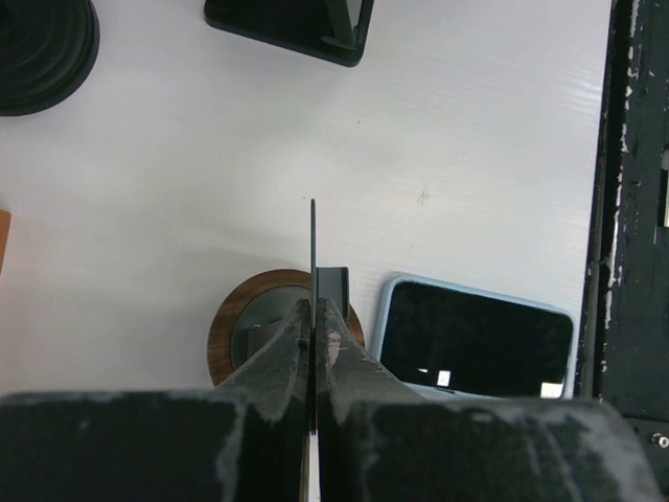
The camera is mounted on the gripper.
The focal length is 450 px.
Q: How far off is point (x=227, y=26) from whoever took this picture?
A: 0.308 m
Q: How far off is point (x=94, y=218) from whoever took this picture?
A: 0.285 m
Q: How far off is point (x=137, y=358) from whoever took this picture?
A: 0.284 m
